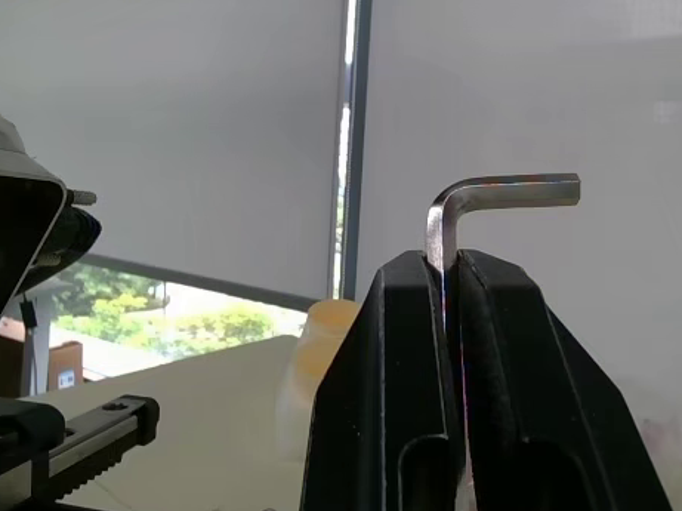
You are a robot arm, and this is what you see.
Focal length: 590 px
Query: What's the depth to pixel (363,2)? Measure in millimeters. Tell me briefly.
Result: 829 millimeters from the camera.
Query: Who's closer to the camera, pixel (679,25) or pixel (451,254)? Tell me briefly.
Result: Pixel (451,254) is nearer the lens.
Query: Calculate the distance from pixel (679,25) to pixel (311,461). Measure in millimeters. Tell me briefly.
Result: Roughly 700 millimeters.
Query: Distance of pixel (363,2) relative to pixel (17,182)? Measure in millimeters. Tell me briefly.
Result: Around 809 millimeters, point to point.
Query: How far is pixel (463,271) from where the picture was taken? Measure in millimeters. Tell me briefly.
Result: Maybe 86 millimeters.
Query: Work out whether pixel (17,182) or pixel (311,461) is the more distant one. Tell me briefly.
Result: I'd go with pixel (17,182).
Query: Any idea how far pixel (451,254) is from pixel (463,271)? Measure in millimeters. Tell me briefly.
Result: Best guess: 4 millimeters.
